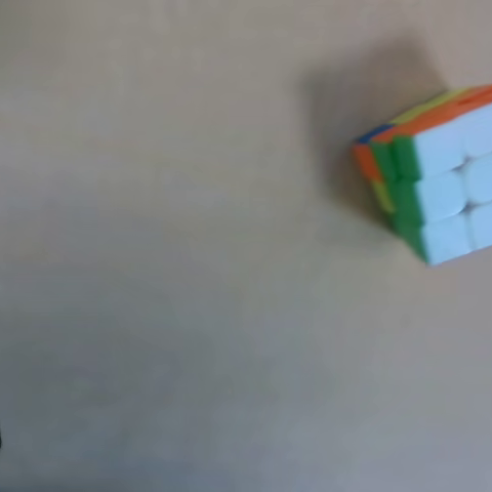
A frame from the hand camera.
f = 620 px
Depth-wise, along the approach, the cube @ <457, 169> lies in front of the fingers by 0.135m.
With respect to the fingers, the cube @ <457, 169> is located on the right.
